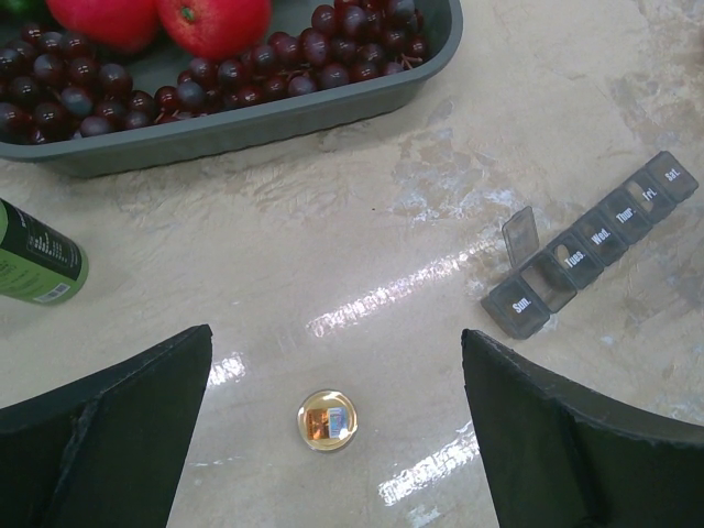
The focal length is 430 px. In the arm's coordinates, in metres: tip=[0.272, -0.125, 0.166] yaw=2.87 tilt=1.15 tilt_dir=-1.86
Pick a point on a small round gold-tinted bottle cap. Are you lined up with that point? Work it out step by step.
Small round gold-tinted bottle cap: pixel (326, 413)
Going straight down, the gripper lands at: (336, 371)
Offset right in the picture ≈ -0.006 m
Offset up in the picture ≈ -0.027 m
Picture right, in the arm's axes = (cos(yaw), sin(yaw)) = (cos(2.87), sin(2.87)) = (-0.963, 0.268)
Picture up, in the arm's axes = (-sin(yaw), cos(yaw)) = (-0.268, -0.963)
Move = offset right × picture right + offset up × picture up = -0.006 × (-0.963, 0.268) + (-0.027) × (-0.268, -0.963) = (0.013, 0.024) m
New position = tip + move = (0.272, -0.125) + (0.013, 0.024) = (0.285, -0.101) m
Distance to move = √(0.013² + 0.024²) = 0.027 m
Lined up (within 0.02 m)? 0.027 ≥ 0.02, so no
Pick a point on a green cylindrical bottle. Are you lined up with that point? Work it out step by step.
Green cylindrical bottle: pixel (42, 263)
Going straight down, the gripper lands at: (336, 371)
Offset right in the picture ≈ -0.174 m
Offset up in the picture ≈ 0.057 m
Picture right, in the arm's axes = (cos(yaw), sin(yaw)) = (cos(2.87), sin(2.87)) = (-0.963, 0.268)
Picture up, in the arm's axes = (-sin(yaw), cos(yaw)) = (-0.268, -0.963)
Move = offset right × picture right + offset up × picture up = -0.174 × (-0.963, 0.268) + 0.057 × (-0.268, -0.963) = (0.152, -0.102) m
New position = tip + move = (0.272, -0.125) + (0.152, -0.102) = (0.424, -0.227) m
Distance to move = √(0.152² + (-0.102)²) = 0.183 m
Lined up (within 0.02 m)? 0.183 ≥ 0.02, so no
